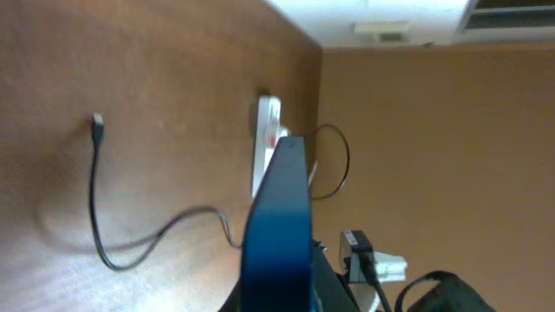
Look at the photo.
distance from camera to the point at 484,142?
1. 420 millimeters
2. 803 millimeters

2

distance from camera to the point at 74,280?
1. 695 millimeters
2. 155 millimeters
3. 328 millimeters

3

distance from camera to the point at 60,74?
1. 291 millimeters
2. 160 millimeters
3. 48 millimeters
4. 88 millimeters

1

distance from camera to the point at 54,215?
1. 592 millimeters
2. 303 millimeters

2

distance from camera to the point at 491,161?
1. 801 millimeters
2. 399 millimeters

1

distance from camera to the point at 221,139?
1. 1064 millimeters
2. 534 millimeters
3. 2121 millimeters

2

